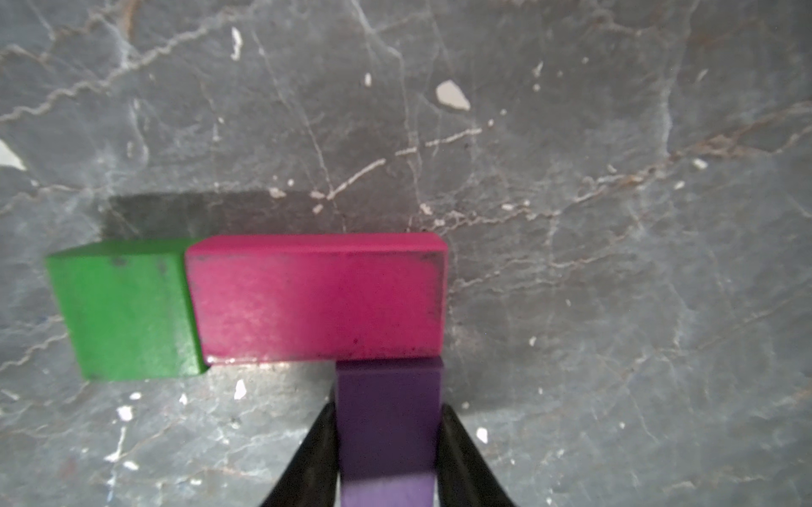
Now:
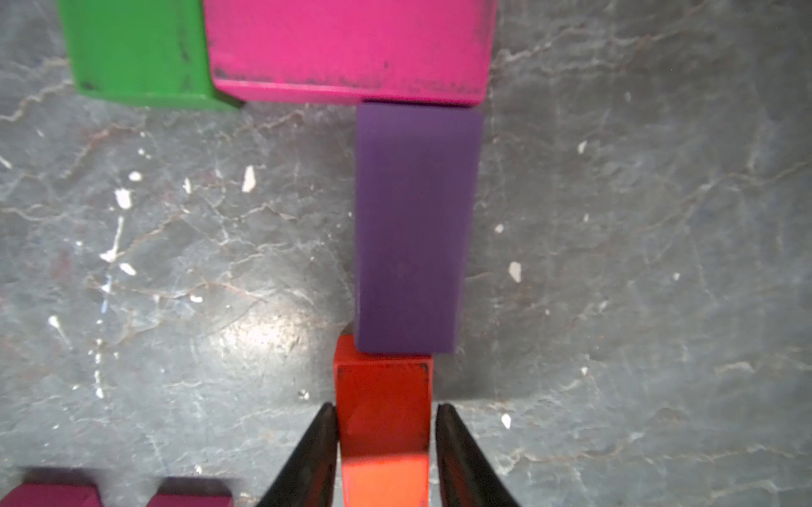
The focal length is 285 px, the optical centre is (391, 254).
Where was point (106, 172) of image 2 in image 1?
[108, 395]
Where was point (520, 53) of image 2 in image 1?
[474, 280]
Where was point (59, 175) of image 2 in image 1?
[64, 401]
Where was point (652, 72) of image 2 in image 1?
[587, 284]
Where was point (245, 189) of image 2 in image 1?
[237, 397]
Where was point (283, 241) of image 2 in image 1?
[274, 432]
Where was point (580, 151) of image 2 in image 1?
[531, 344]
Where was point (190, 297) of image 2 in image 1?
[191, 481]
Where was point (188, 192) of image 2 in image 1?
[184, 403]
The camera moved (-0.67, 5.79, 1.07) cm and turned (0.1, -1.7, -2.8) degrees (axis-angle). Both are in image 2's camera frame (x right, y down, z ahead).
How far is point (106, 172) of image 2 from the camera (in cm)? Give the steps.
In image 1: (108, 395)
Lens distortion: small
With the camera's turn undone = (108, 395) rotated by (-0.1, 1.7, 2.8) degrees = (118, 378)
Disparity in y = 378 - 172 = 206 px
Pixels from centre = 378 - 254 = 124 px
Depth = (focal length × move down - pixels from centre × move ahead) / disparity = (285 × 5.79 - 124 × 1.07) / 206 = (1650.15 - 132.68) / 206 = 1517.47 / 206 = 7.4 cm
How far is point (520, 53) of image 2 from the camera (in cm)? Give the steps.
In image 1: (474, 280)
Lens distortion: small, but non-square pixels can throw off triangulation
Depth by eye ≈ 7.4 cm
